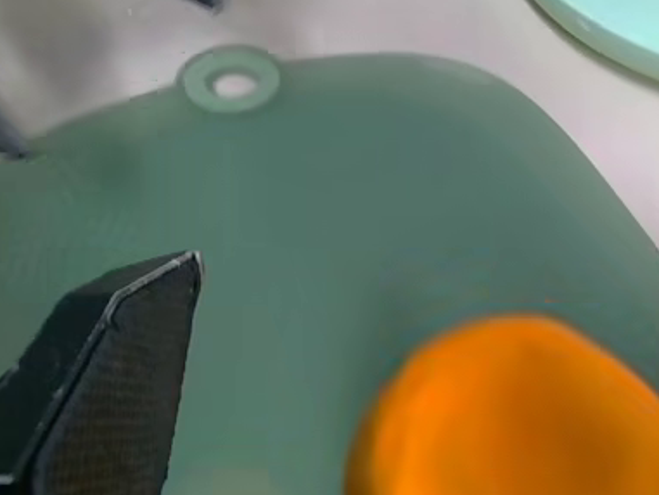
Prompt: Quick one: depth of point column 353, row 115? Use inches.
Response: 9.5 inches.

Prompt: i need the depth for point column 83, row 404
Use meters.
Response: 0.065 meters.

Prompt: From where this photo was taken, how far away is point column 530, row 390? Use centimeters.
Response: 12.6 centimeters.

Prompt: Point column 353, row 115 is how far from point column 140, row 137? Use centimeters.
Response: 7.3 centimeters.

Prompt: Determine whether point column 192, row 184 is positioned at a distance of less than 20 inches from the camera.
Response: Yes.

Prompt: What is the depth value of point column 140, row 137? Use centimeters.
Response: 23.2 centimeters.

